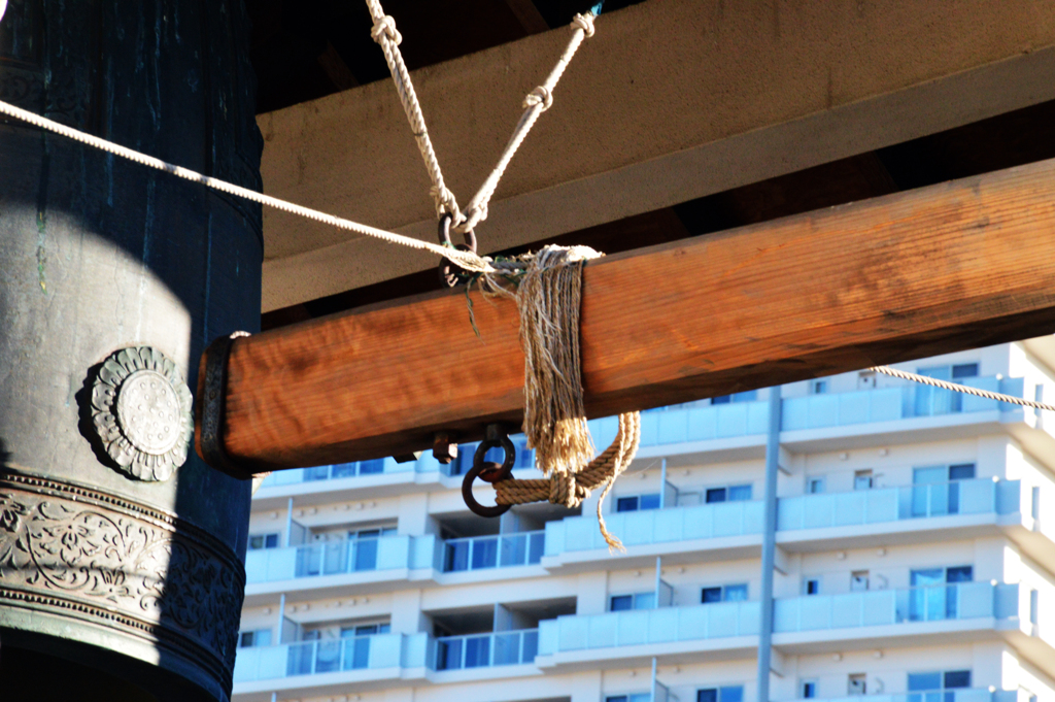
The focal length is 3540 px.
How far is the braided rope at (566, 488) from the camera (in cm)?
387.1
